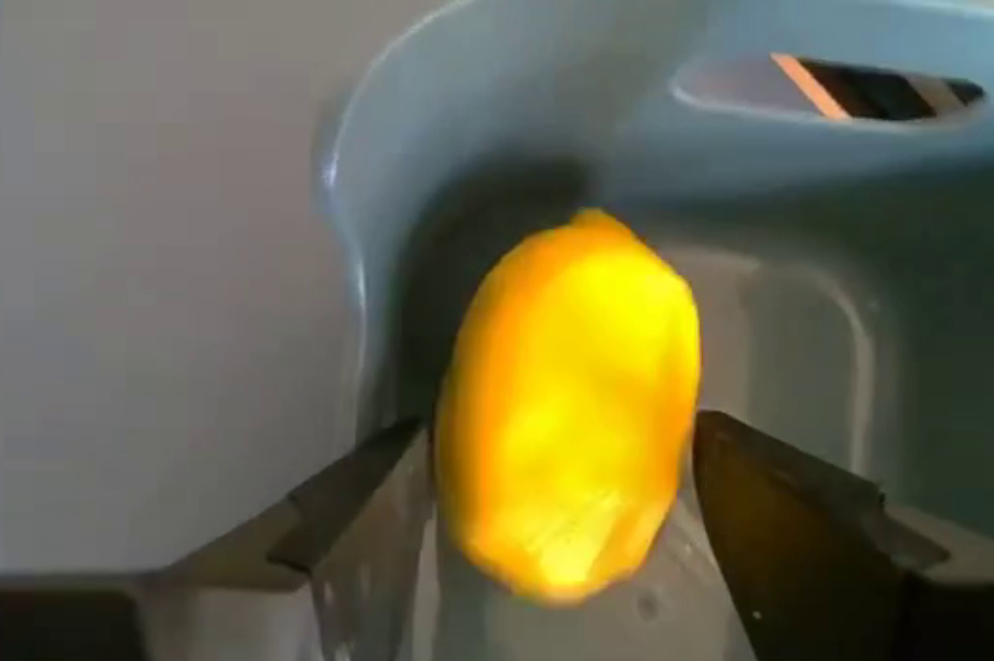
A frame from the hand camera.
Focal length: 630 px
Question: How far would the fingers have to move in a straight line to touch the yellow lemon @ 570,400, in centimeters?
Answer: Measured at the fingertips, my distance to the yellow lemon @ 570,400 is 1.1 centimeters.

